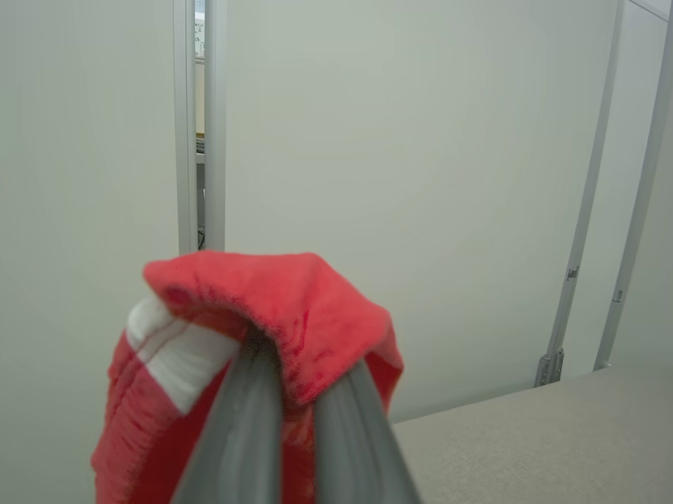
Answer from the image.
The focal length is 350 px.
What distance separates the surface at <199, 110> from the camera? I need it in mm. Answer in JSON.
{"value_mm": 532}
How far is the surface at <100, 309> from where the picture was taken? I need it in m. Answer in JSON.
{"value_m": 0.532}
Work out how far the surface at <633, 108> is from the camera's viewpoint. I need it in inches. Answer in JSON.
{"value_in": 37.2}
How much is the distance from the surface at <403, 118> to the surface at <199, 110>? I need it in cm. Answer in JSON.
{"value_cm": 39.0}
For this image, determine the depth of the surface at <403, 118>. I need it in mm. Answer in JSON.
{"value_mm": 693}
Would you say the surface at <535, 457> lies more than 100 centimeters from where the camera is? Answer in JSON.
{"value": false}
